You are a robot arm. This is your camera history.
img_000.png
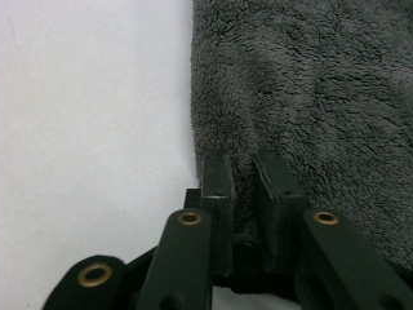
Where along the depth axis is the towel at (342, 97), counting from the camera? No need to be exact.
Its depth is about 11 centimetres.
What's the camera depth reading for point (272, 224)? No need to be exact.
It's 7 centimetres away.
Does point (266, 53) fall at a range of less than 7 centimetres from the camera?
no
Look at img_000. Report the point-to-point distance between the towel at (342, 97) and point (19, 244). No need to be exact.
14 centimetres
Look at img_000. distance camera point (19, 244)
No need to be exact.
Looks like 11 centimetres.
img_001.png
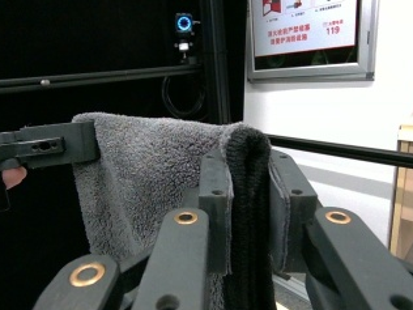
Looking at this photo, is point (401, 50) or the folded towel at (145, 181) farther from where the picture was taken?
Point (401, 50) is the more distant one.
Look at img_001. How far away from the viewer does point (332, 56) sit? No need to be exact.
I'd estimate 117 centimetres.
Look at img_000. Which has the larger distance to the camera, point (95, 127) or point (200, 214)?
The more distant is point (95, 127).
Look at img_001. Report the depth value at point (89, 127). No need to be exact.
The camera is 17 centimetres from point (89, 127).
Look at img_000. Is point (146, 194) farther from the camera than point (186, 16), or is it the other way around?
The more distant is point (186, 16).
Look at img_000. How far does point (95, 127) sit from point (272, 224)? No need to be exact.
Just about 10 centimetres.
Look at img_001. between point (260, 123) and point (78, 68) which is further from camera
Point (260, 123) is farther.
